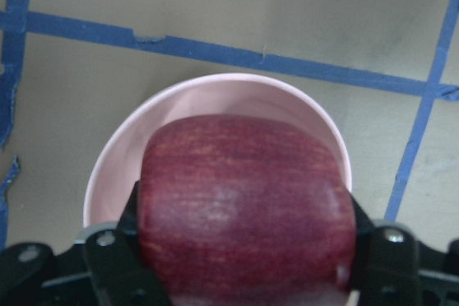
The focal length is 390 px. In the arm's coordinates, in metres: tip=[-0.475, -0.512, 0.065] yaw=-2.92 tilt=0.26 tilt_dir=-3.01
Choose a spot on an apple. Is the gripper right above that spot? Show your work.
Apple: pixel (246, 215)
Where the gripper would land: (237, 200)
Error right in the image: about -0.011 m (measured in the arm's xy plane; from this camera angle, the point appears right of the landing spot)
Error up in the image: about 0.018 m (measured in the arm's xy plane; from this camera angle, the point appears below the landing spot)
Image right, in the arm's axes = (cos(yaw), sin(yaw)) = (cos(-2.92), sin(-2.92)) = (-0.976, -0.220)
Image up, in the arm's axes = (-sin(yaw), cos(yaw)) = (0.220, -0.976)
Move = error right * image right + error up * image up = -0.011 * (-0.976, -0.220) + 0.018 * (0.220, -0.976) = (0.015, -0.015) m
New position = tip + move = (-0.475, -0.512) + (0.015, -0.015) = (-0.460, -0.527) m
Distance to move = sqrt(0.015^2 + (-0.015)^2) = 0.021 m
Lined up (within 0.02 m)? 0.021 >= 0.02, so no
